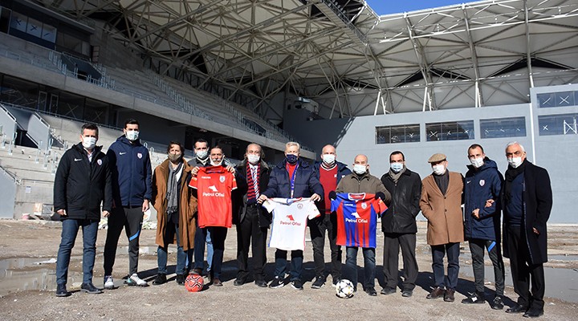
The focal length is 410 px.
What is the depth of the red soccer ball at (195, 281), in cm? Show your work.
Opposite edges: (184, 284), (204, 284)
Real size: about 25.9 cm
Size in the image = 204 - 184 = 20 px
Distance = focal length * real size / size in the image = 410 * 25.9 / 20 = 531.0 cm
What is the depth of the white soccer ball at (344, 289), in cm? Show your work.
Opposite edges: (335, 288), (354, 288)
Real size: about 24.3 cm
Size in the image = 354 - 335 = 19 px
Distance = focal length * real size / size in the image = 410 * 24.3 / 19 = 524.4 cm
